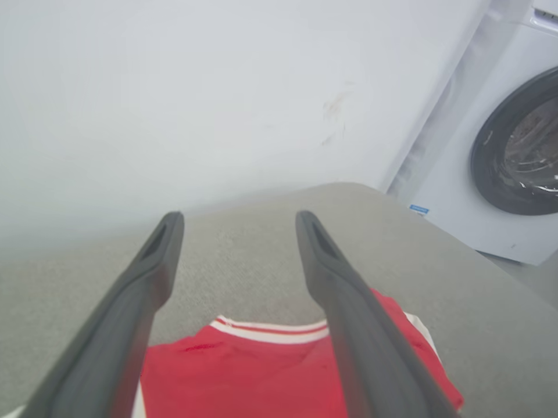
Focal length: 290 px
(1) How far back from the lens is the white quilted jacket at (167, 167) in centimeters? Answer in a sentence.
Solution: I can't answer that: there isn't a white quilted jacket in the photo.
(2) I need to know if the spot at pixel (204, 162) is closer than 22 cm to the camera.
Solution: nope
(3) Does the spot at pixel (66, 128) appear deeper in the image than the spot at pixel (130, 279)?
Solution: yep
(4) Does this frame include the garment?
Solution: yep
